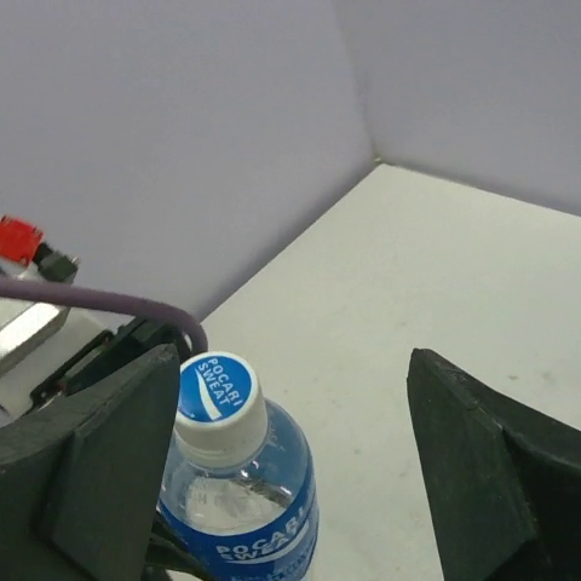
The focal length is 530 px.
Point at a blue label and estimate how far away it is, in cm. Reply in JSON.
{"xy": [218, 381], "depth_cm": 17.0}
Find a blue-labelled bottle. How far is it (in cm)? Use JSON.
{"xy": [236, 487], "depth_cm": 19.0}
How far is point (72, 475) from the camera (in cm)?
7.9
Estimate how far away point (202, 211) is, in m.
0.797
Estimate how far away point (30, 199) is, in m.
0.632
